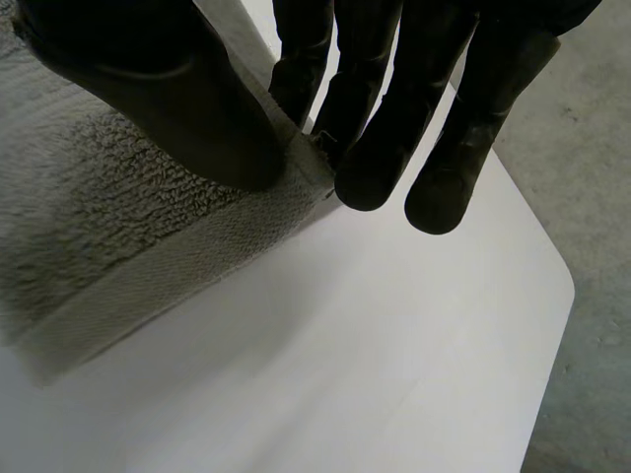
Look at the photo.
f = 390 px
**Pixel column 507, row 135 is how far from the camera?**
58.6 centimeters from the camera.

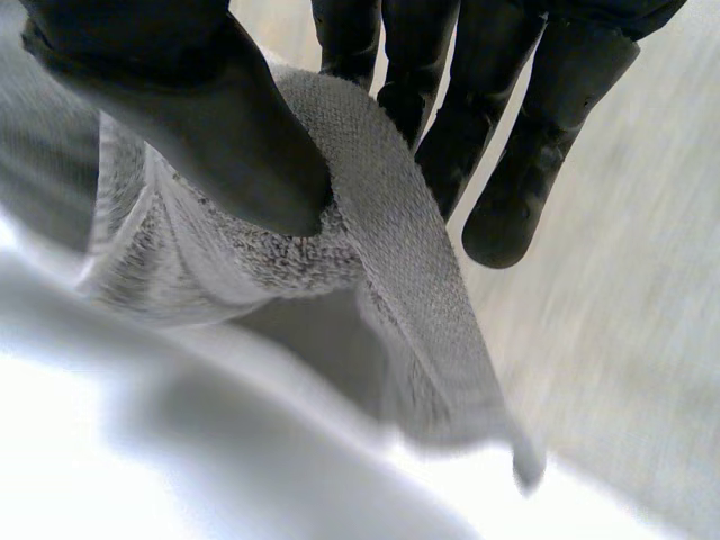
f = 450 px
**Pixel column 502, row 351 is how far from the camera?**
58.9 centimeters from the camera.

